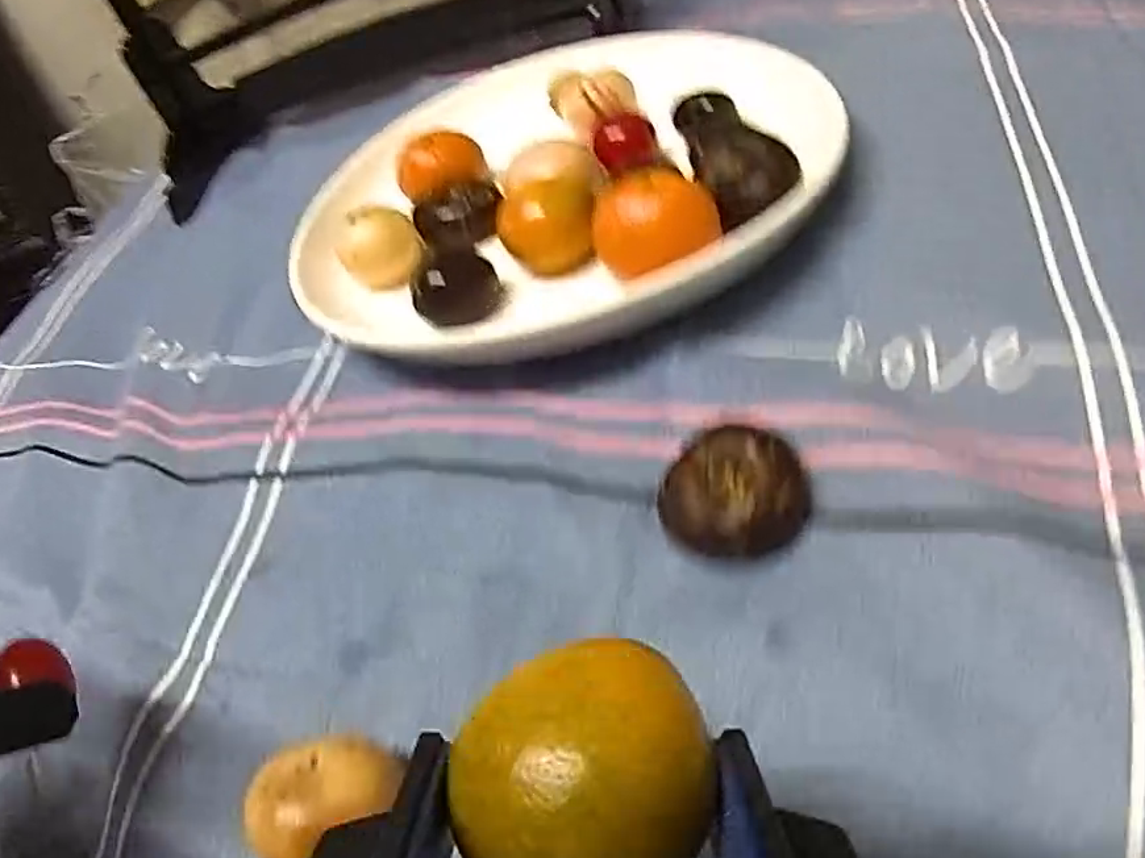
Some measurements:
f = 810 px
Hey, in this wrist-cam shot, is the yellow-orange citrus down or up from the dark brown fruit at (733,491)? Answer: Down
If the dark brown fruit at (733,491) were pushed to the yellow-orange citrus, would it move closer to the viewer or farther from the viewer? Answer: Closer
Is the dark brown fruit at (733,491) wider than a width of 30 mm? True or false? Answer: True
